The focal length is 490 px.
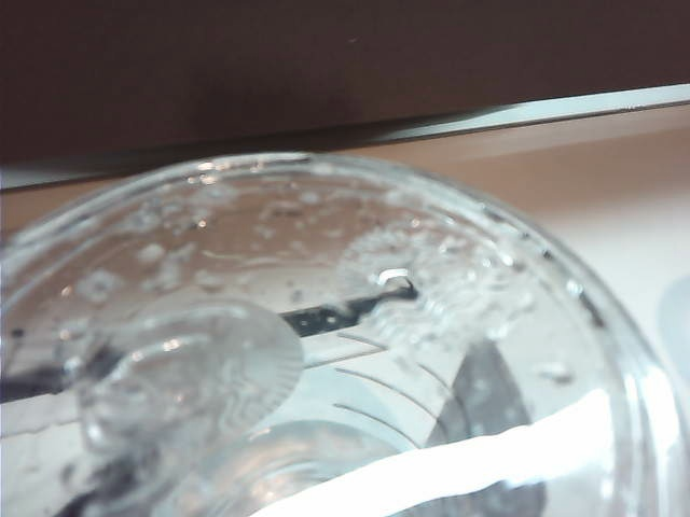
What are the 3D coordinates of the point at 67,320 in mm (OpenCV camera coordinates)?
(-117, 25, 201)

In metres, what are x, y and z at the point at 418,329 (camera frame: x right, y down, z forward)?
(0.027, 0.029, 0.204)

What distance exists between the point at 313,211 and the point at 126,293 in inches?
3.83

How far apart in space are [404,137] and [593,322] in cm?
17.3

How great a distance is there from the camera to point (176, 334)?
0.639 feet

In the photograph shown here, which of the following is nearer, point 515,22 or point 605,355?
point 605,355

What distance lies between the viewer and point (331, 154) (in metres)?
0.30

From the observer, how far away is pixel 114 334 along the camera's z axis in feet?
0.64

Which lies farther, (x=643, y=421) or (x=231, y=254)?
(x=231, y=254)

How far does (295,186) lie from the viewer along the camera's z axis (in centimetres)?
27.1

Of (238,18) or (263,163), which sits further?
(263,163)

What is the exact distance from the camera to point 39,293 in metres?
0.21

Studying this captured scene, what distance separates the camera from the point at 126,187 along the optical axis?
0.867 feet

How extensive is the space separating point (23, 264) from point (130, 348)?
0.260 feet

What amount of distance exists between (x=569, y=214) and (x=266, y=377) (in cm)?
18.3

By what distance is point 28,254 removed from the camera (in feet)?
0.75

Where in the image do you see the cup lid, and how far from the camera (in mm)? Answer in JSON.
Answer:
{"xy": [325, 322], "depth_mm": 206}

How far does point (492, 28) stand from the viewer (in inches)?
10.86
